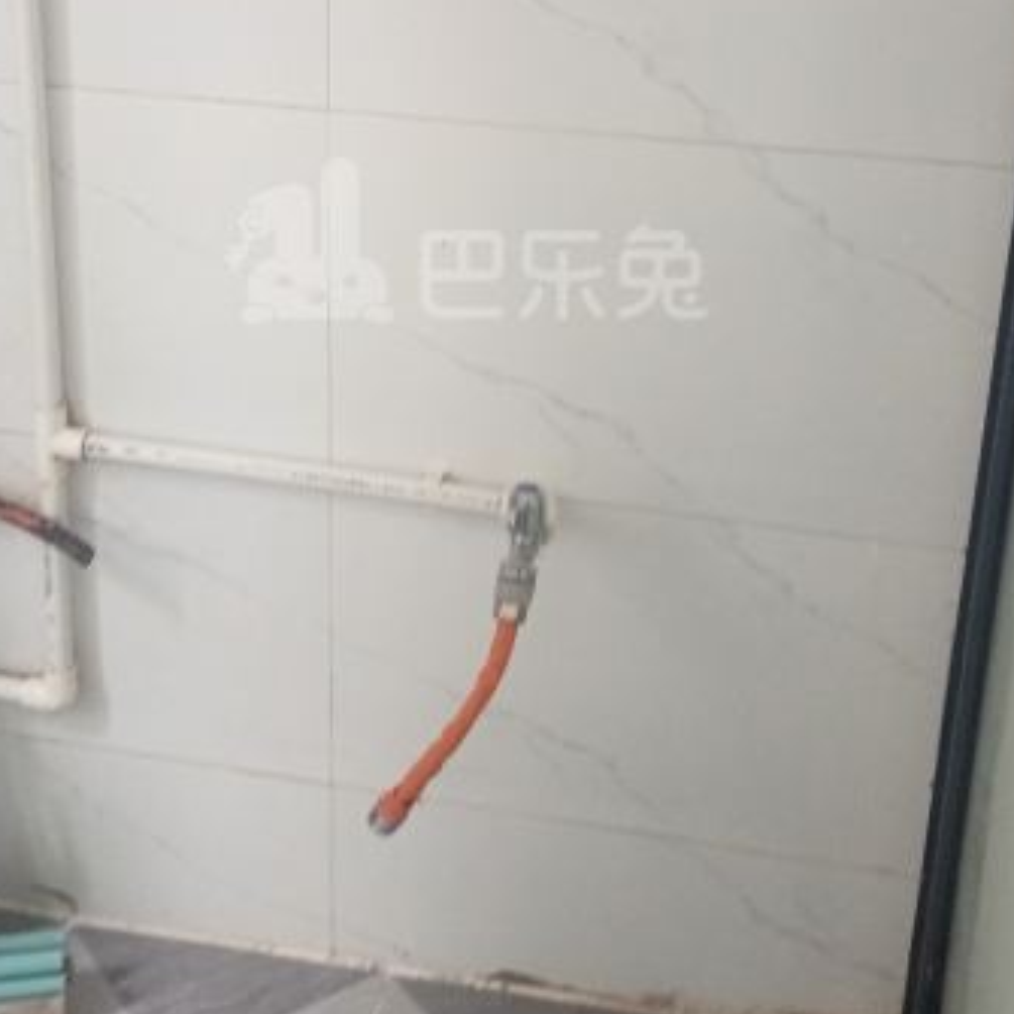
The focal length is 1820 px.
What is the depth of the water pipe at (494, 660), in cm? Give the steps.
Edges: (541, 488), (389, 836)
True size: about 29.5 cm
Size in pixels = sqrt((541 - 389)^2 + (836 - 488)^2) = 380 px
Depth = focal length * true size / size in pixels = 1820 * 29.5 / 380 = 141.3 cm
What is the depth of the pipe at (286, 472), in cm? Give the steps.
Edges: (50, 442), (514, 502)
True size: about 36.7 cm
Size in pixels = sqrt((514 - 50)^2 + (502 - 442)^2) = 468 px
Depth = focal length * true size / size in pixels = 1820 * 36.7 / 468 = 142.7 cm
